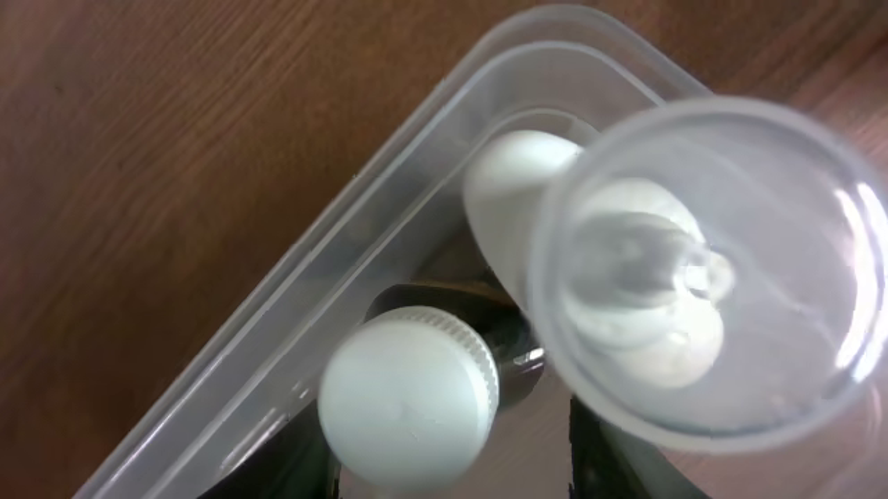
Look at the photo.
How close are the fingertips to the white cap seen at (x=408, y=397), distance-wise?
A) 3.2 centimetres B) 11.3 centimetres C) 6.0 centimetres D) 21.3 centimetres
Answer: A
